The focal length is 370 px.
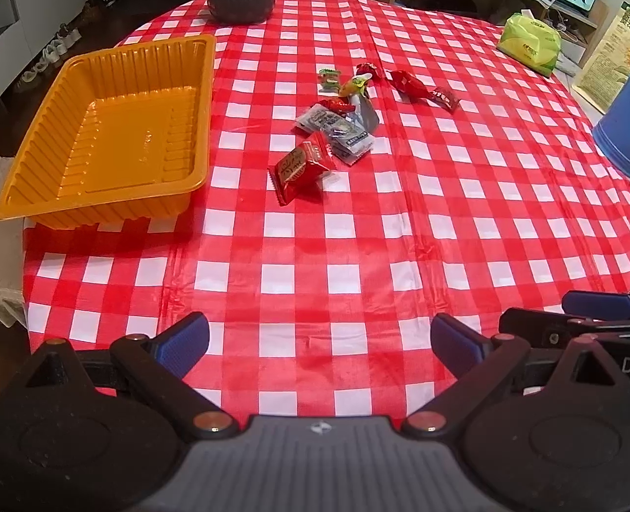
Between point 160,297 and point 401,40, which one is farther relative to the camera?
point 401,40

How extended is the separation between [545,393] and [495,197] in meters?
0.381

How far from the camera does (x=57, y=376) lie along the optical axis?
7.4cm

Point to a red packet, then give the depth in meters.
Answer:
(302,164), 0.332 meters

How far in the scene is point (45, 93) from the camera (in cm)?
151.6

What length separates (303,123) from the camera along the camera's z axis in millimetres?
392

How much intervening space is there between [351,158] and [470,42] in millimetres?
492

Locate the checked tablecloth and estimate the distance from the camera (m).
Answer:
(379,222), 0.353 m

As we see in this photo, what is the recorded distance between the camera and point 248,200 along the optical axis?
35.1cm

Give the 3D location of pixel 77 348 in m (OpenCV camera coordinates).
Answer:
(-0.202, 0.083, 0.256)

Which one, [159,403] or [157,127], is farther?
[157,127]

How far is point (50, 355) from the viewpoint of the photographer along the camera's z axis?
73 millimetres

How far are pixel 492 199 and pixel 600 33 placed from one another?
1361 mm

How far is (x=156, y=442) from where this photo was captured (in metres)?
0.054

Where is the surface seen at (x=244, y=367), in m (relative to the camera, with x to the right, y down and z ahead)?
(-0.054, 0.087, 0.271)

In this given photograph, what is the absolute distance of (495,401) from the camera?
70 mm

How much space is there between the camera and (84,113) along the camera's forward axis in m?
0.392

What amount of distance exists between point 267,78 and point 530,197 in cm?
38.6

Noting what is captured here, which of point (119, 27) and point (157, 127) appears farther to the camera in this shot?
point (119, 27)
